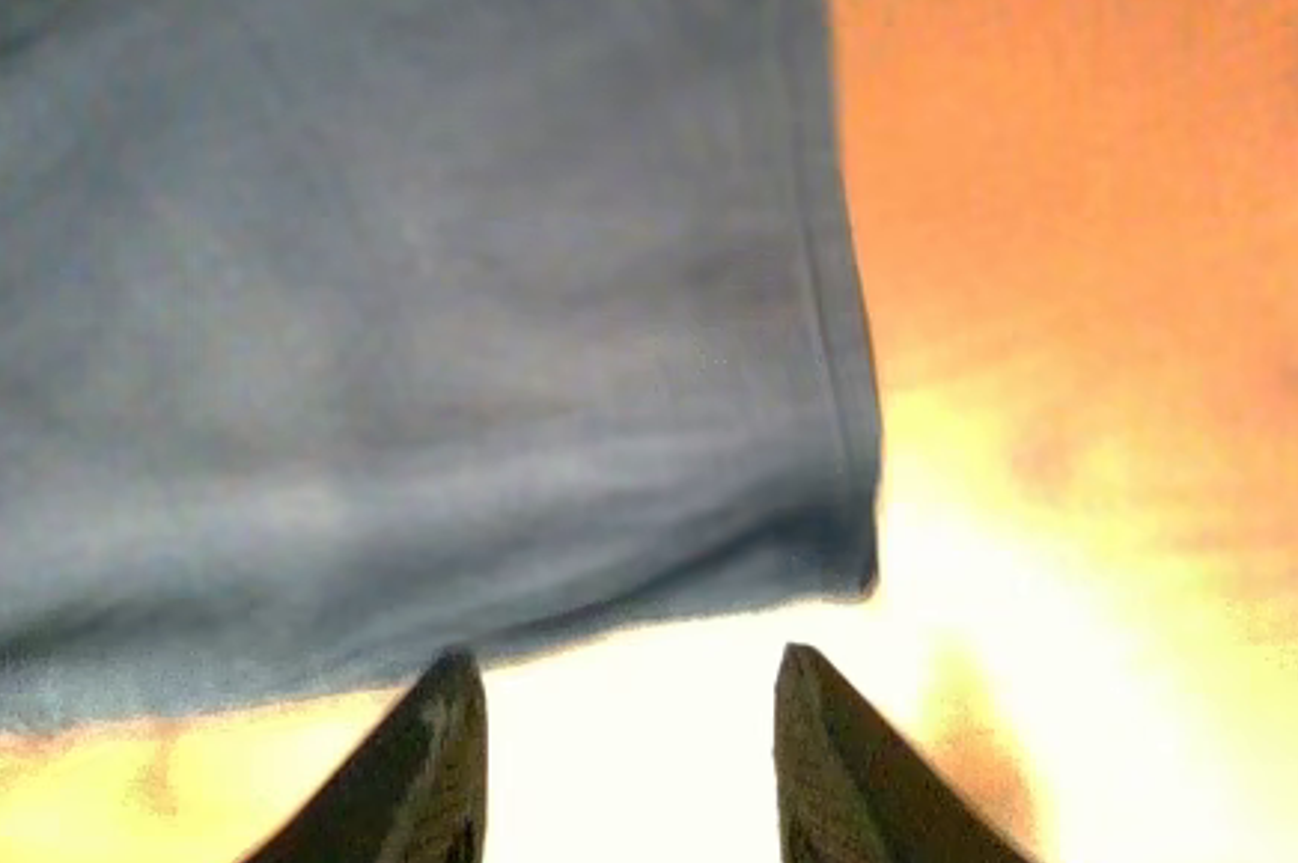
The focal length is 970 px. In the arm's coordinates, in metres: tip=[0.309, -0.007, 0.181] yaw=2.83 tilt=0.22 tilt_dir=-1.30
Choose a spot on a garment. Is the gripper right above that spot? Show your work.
Garment: at (278, 343)
Where the gripper would land: (708, 326)
Error right in the picture ~ -0.133 m
Error up in the picture ~ -0.009 m
Picture right, in the arm's axes = (cos(yaw), sin(yaw)) = (cos(2.83), sin(2.83)) = (-0.952, 0.307)
Picture up, in the arm's axes = (-sin(yaw), cos(yaw)) = (-0.307, -0.952)
Move = error right * picture right + error up * picture up = -0.133 * (-0.952, 0.307) + (-0.009) * (-0.307, -0.952) = (0.129, -0.032) m
New position = tip + move = (0.309, -0.007) + (0.129, -0.032) = (0.438, -0.039) m
Distance to move = sqrt(0.129**2 + (-0.032)**2) = 0.133 m
Lined up (within 0.02 m)? 0.133 >= 0.02, so no
